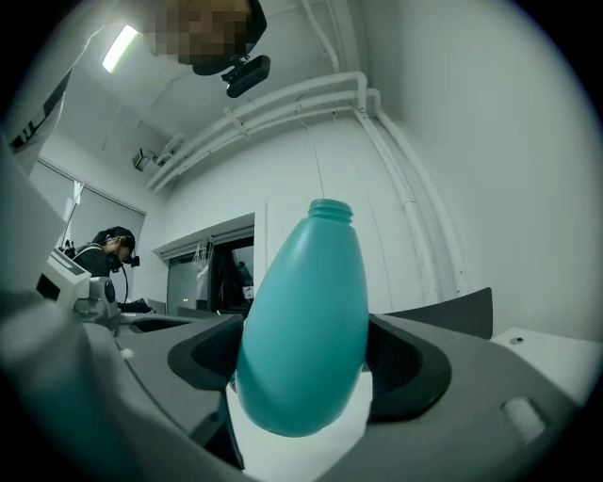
The bottle at (307, 329) is how far from the camera?
0.059 metres
Tell me the distance from the viewpoint to point (431, 216).
0.706 metres
Compute the depth of point (331, 266) in camera coordinates.
0.070 metres
